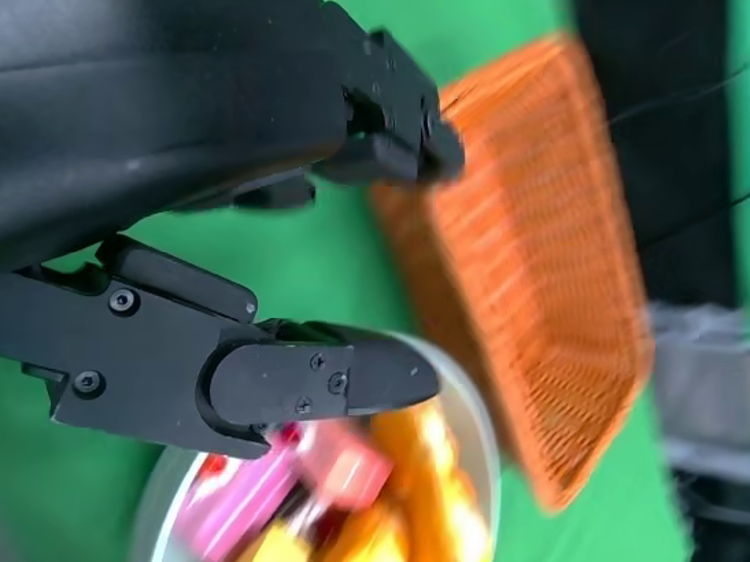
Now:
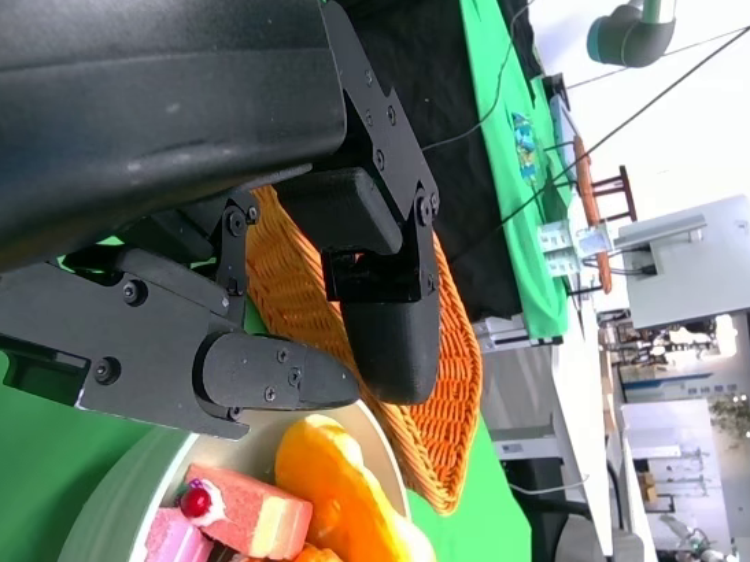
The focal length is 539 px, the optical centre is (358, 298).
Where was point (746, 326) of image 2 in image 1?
out of view
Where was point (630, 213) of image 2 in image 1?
out of view
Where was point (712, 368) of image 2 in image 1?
out of view
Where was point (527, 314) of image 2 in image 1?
[745, 314]
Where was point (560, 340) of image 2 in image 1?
out of view
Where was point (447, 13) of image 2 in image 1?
out of view
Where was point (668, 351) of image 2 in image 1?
out of view
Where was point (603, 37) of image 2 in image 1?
out of view
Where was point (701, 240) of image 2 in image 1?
out of view
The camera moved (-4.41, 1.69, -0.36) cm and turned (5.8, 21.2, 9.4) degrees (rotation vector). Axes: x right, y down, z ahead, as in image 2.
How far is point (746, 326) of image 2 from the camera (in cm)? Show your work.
In image 1: out of view, so can't triangulate
Depth: about 459.1 cm
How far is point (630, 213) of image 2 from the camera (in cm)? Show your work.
In image 1: out of view, so can't triangulate
Depth: about 118.0 cm
